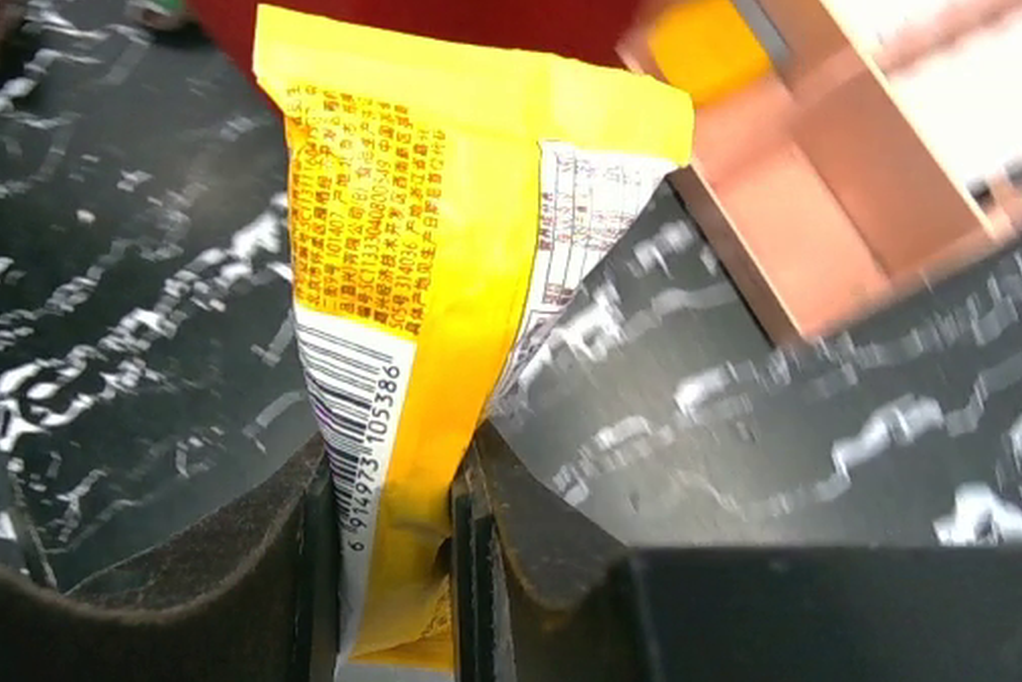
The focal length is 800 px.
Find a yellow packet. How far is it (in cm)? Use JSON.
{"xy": [426, 235], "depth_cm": 10.6}
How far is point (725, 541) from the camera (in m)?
0.36
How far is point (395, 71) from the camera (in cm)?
10.6
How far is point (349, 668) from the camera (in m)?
0.38
